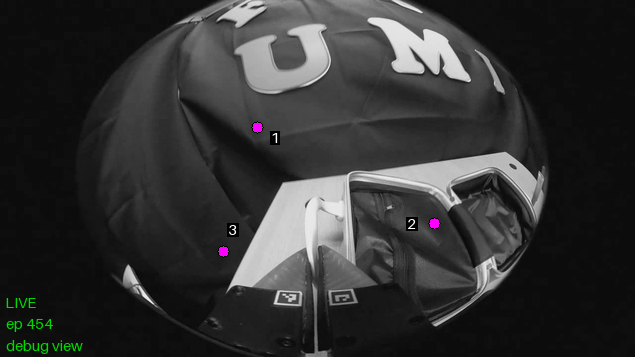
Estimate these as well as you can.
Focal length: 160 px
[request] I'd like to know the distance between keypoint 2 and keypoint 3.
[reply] 0.654 m
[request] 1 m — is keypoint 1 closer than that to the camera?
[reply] yes
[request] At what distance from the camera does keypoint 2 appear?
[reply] 0.204 m
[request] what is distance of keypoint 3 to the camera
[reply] 0.466 m
